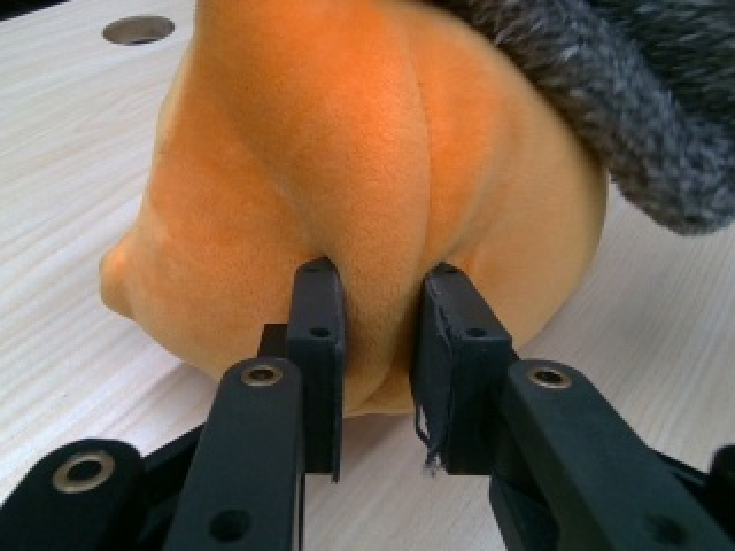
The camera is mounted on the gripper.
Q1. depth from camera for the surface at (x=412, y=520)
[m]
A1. Looks like 0.143 meters.

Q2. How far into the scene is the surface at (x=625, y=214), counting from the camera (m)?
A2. It's about 0.240 meters away.

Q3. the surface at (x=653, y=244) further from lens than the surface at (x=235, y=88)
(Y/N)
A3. Y

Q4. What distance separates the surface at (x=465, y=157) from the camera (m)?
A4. That's 0.111 meters.

